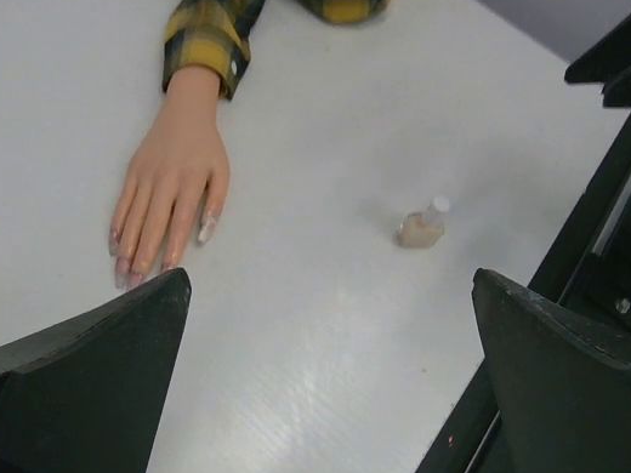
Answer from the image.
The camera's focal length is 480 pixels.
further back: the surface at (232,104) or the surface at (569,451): The surface at (232,104)
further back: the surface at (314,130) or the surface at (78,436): The surface at (314,130)
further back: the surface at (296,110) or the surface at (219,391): The surface at (296,110)
